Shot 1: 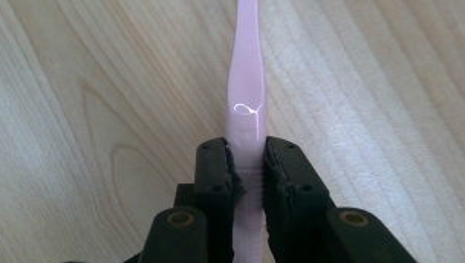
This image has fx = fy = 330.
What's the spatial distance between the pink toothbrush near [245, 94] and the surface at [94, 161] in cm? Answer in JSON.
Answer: {"result_cm": 7.7}
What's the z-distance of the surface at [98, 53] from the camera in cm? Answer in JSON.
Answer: {"result_cm": 14.1}
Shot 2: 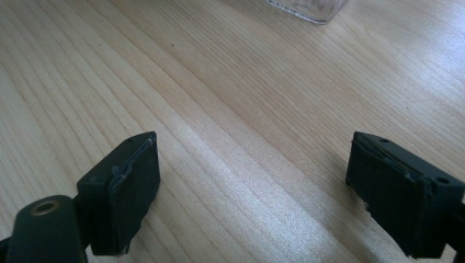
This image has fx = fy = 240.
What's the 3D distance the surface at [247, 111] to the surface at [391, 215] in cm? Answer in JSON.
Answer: {"result_cm": 7.2}
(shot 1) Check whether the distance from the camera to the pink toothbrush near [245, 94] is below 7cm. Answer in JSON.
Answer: {"result": false}
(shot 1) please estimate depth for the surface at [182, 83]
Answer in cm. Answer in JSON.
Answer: {"result_cm": 14.1}
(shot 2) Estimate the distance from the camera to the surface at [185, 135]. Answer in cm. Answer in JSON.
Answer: {"result_cm": 11.3}
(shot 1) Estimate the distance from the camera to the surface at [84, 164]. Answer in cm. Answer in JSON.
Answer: {"result_cm": 14.1}
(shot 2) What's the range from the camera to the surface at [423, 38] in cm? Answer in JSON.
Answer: {"result_cm": 14.2}
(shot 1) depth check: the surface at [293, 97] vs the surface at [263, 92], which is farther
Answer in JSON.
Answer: {"result": "surface at [293, 97]"}
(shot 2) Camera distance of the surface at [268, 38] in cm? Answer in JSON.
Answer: {"result_cm": 14.3}
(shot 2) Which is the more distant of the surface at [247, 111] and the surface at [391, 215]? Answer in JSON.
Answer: {"result": "surface at [247, 111]"}
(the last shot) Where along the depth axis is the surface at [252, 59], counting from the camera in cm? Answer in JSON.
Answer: {"result_cm": 13.5}
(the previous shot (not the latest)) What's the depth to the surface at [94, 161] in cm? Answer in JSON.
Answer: {"result_cm": 14.1}
